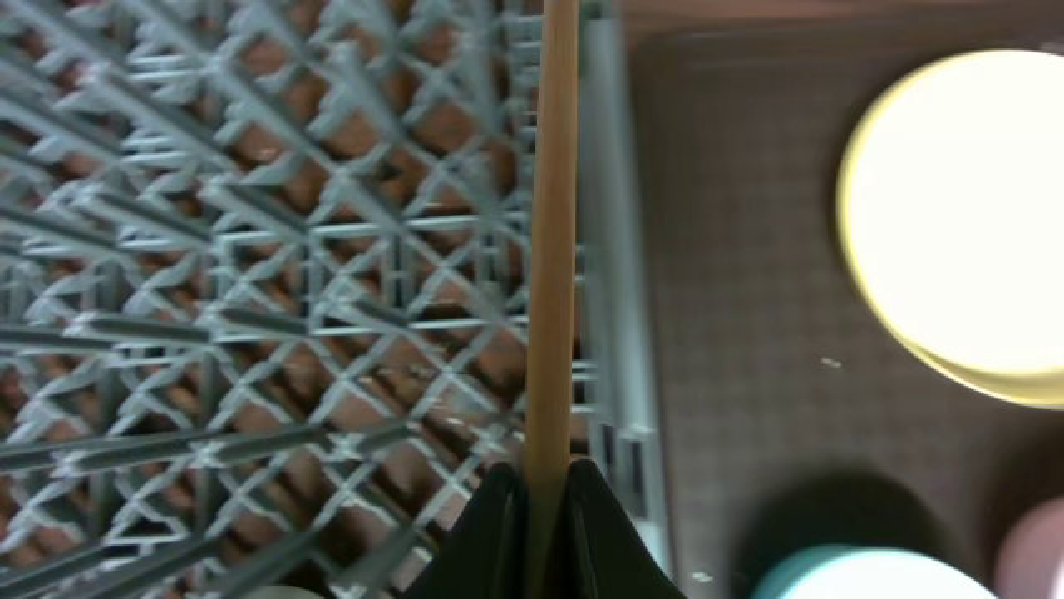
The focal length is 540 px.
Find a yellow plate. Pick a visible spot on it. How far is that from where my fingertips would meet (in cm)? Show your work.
Where the fingertips would meet: pixel (530, 491), depth ≈ 9.5 cm
Yellow plate: pixel (951, 180), depth ≈ 29.0 cm
Forward = object depth − fingertip depth = 29.0 − 9.5 = 19.5 cm
Right of the fingertips ≈ 22.7 cm
Down from the fingertips ≈ -9.9 cm
Total distance = √(forward² + right² + down²) = √(19.5² + 22.7² + (-9.9)²) = 31.5 cm
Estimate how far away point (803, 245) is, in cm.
29.0
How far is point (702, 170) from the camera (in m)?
0.30
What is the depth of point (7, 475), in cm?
26.9
